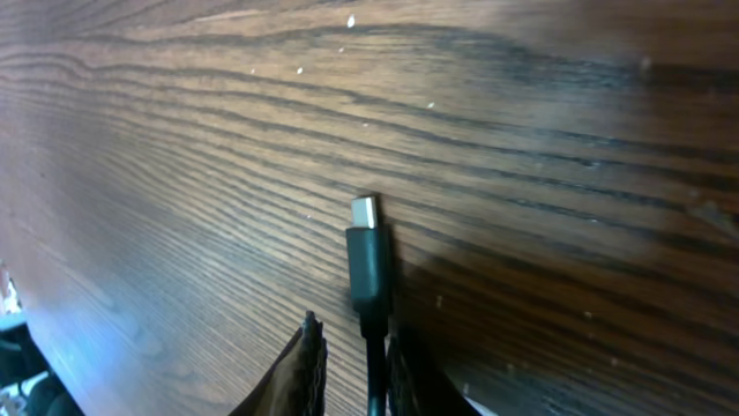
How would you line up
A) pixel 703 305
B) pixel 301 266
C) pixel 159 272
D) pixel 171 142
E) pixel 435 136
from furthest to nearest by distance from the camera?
pixel 159 272
pixel 171 142
pixel 301 266
pixel 435 136
pixel 703 305

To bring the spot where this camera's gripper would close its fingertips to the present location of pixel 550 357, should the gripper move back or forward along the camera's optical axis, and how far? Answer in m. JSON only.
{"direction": "back", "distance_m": 0.021}

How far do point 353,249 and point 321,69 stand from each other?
0.144 feet

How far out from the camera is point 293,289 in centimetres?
12.1

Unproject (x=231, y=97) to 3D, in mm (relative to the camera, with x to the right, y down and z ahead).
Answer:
(-41, -33, 115)

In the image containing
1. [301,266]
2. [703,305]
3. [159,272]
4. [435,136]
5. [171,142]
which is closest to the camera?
[703,305]

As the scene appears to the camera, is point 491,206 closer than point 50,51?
Yes

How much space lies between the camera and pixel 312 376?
0.226 ft

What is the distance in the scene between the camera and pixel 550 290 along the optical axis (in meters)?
0.071

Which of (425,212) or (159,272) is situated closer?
(425,212)

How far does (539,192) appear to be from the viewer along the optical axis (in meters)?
0.068

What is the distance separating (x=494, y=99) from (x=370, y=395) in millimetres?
81

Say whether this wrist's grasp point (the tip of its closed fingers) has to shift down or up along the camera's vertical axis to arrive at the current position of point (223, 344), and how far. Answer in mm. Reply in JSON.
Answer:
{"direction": "down", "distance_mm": 26}

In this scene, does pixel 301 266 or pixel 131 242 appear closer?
pixel 301 266

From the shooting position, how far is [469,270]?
0.263ft

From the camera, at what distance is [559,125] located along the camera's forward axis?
0.063m

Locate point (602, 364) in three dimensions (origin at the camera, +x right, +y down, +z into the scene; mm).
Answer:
(43, 29, 68)

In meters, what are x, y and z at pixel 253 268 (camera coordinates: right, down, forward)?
(-0.040, 0.022, 0.133)

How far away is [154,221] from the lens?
175 millimetres

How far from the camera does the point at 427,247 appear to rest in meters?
0.085

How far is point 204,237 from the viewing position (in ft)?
0.487

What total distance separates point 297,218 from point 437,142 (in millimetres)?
51

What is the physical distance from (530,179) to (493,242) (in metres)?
0.015

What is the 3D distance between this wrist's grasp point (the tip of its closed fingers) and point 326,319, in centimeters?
2.3

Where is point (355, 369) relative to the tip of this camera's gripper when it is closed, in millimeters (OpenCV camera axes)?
(-3, 14, 18)

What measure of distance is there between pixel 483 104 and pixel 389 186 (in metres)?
0.028
